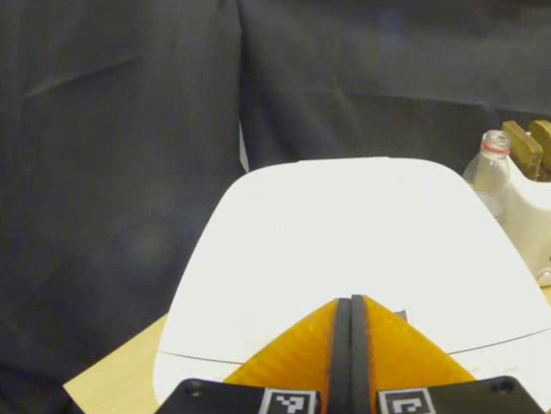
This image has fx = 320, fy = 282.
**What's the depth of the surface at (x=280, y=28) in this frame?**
~26.2 inches

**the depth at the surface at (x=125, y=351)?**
~14.5 inches

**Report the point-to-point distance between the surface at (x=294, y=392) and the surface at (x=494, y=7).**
~27.8 inches

